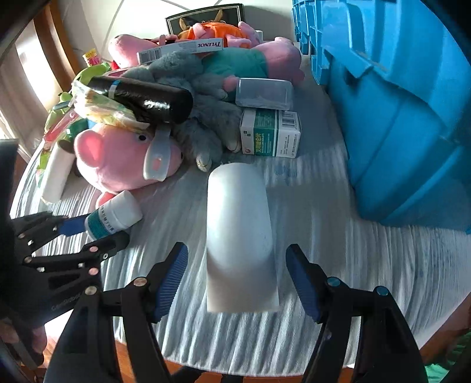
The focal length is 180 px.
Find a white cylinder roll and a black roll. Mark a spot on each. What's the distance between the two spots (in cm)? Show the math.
White cylinder roll: at (240, 232), depth ≈ 10.2 cm
Black roll: at (147, 97), depth ≈ 11.3 cm
Difference in the image plane ≈ 12.2 cm
Depth difference = 11.3 − 10.2 = 1.1 cm
Total distance = √(difference in the image plane² + depth difference²) = √(12.2² + 1.1²) = 12.2 cm
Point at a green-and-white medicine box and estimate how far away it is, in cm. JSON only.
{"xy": [269, 136], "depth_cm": 15.4}
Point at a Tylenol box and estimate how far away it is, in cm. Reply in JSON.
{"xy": [182, 49], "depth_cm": 14.8}
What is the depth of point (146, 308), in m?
0.059
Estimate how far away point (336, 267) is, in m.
0.121
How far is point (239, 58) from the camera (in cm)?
17.3
